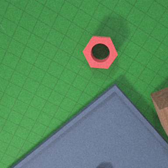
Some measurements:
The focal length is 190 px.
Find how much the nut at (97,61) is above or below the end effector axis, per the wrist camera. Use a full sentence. Looking through the wrist camera, the vertical separation between the gripper's forward line and the nut at (97,61) is 3 centimeters up.
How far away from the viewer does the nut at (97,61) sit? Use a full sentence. Measured from the camera, the nut at (97,61) is 21 centimeters away.
